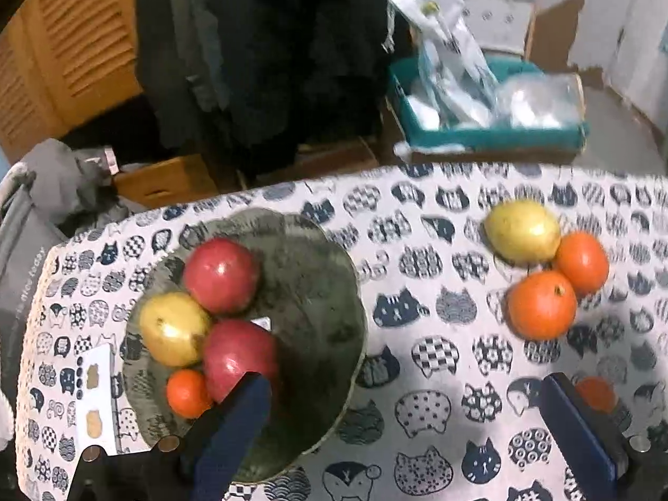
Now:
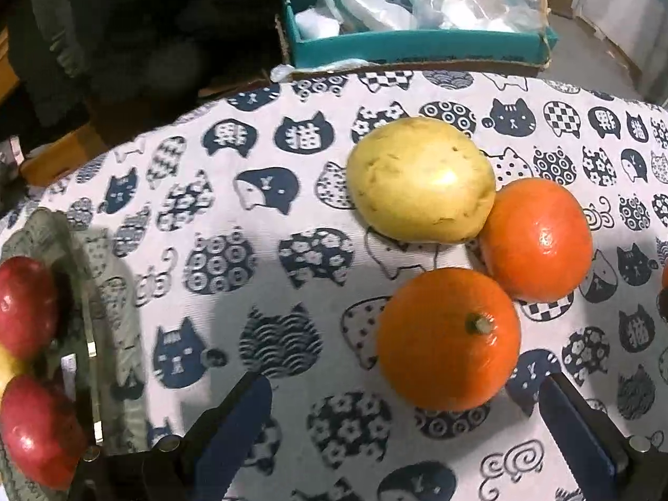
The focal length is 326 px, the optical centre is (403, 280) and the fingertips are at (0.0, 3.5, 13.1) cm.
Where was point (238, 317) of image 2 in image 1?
[435, 291]
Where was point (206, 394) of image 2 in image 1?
[419, 329]
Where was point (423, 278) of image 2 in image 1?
[527, 277]
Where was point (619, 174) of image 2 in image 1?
[629, 228]
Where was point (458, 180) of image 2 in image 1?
[545, 231]
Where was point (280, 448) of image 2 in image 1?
[458, 361]
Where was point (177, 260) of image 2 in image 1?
[389, 259]
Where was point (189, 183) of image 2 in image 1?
[389, 216]
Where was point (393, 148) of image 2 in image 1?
[516, 213]
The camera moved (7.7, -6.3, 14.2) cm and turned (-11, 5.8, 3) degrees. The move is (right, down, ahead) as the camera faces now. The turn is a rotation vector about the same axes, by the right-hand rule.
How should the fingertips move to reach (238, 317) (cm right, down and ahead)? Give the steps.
Match in image 1: (435, 291)
Lens distortion: too large to triangulate
Depth by eye: about 14.0 cm
Right of the camera: about -7.8 cm
Down from the camera: about 1.7 cm
From the fingertips = (right, down, depth) - fingertips = (-7.8, 1.7, 14.0) - (0.0, 3.5, 13.1) = (-7.8, -1.8, 0.9) cm
Is that point where the fingertips would close? no
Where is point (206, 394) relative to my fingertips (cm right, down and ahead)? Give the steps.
Match in image 1: (419, 329)
Lens distortion: too large to triangulate
Depth by eye: about 12.4 cm
Right of the camera: about -9.1 cm
Down from the camera: about 5.3 cm
From the fingertips = (right, down, depth) - fingertips = (-9.1, 5.3, 12.4) - (0.0, 3.5, 13.1) = (-9.1, 1.8, -0.7) cm
Is that point where the fingertips would close? no
